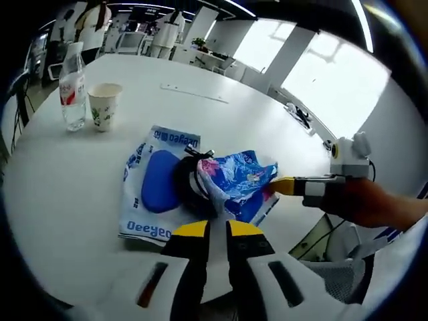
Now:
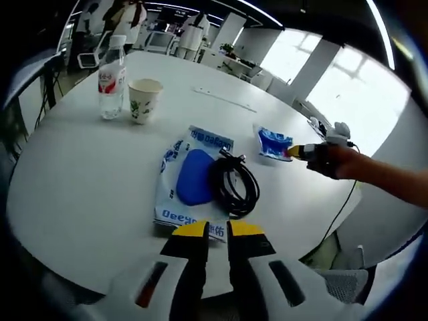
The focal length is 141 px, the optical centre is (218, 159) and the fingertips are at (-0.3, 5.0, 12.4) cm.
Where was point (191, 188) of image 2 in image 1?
[157, 193]
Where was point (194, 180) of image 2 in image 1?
[159, 184]
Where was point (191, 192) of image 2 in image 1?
[157, 198]
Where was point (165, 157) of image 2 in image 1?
[128, 163]
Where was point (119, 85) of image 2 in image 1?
[79, 94]
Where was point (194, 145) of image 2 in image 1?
[158, 146]
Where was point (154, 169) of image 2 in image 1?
[118, 178]
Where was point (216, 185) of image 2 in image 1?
[182, 187]
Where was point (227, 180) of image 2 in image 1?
[194, 181]
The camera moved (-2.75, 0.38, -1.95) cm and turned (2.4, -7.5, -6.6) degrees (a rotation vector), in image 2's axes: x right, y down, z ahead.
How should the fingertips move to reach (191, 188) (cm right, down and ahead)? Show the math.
Same point in image 1: (157, 193)
Lens distortion: too large to triangulate
Depth: about 21.0 cm
Right of the camera = (x - centre x) * depth / focal length = (191 - 218) * 21.0 / 141 = -4.0 cm
Down from the camera = (y - centre y) * depth / focal length = (188 - 159) * 21.0 / 141 = 4.3 cm
From the fingertips = (right, down, depth) - fingertips = (-4.0, 4.3, 21.0) - (-0.3, 5.0, 12.4) = (-3.7, -0.7, 8.6) cm
If I closed now, would that point be between the fingertips? no
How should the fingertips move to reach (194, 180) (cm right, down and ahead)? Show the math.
Same point in image 1: (159, 184)
Lens distortion: too large to triangulate
Depth: about 22.2 cm
Right of the camera = (x - centre x) * depth / focal length = (194 - 218) * 22.2 / 141 = -3.8 cm
Down from the camera = (y - centre y) * depth / focal length = (180 - 159) * 22.2 / 141 = 3.3 cm
From the fingertips = (right, down, depth) - fingertips = (-3.8, 3.3, 22.2) - (-0.3, 5.0, 12.4) = (-3.5, -1.7, 9.8) cm
If I closed now, would that point be between the fingertips? no
